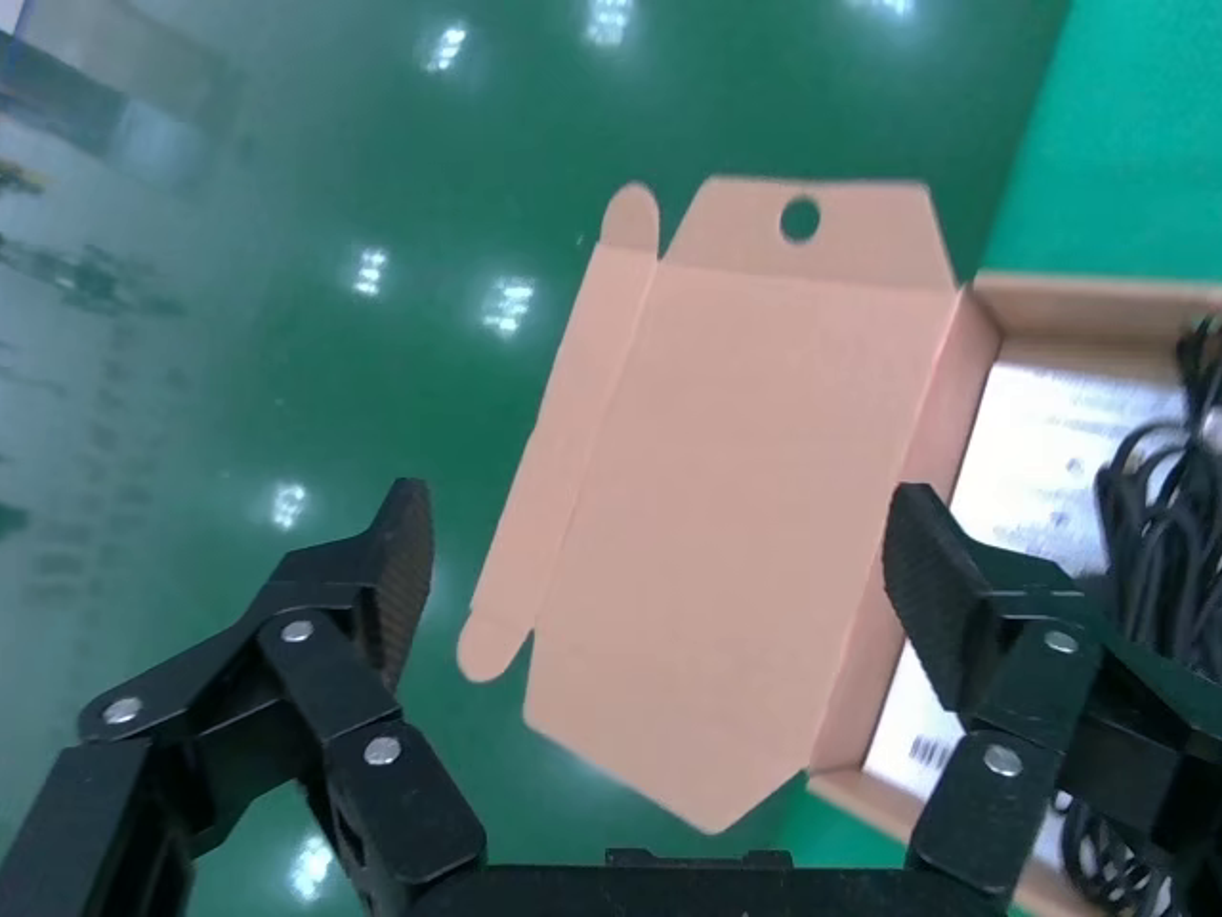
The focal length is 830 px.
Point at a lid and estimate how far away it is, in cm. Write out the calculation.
Location: (758, 478)
Opposite edges: (614, 776), (819, 182)
Apparent span = sqrt((819 - 614)^2 + (776 - 182)^2) = 628 px
Actual span: about 35.4 cm
Depth = focal length * actual span / apparent span = 830 * 35.4 / 628 = 46.8 cm
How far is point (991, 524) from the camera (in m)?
0.372
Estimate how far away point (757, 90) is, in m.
0.517
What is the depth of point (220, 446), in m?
0.871
